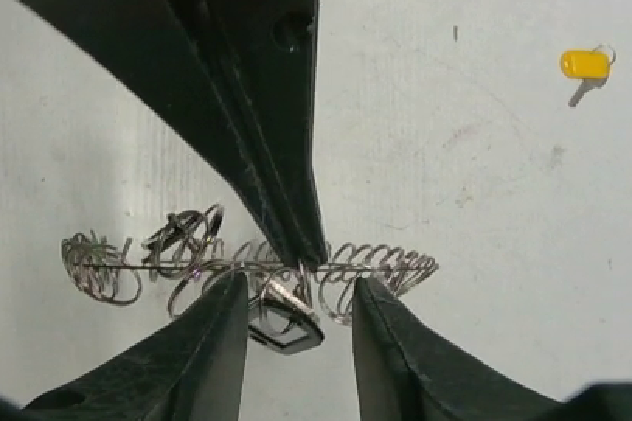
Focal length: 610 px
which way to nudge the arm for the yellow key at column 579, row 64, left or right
right
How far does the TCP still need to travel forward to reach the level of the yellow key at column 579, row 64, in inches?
13.3 in
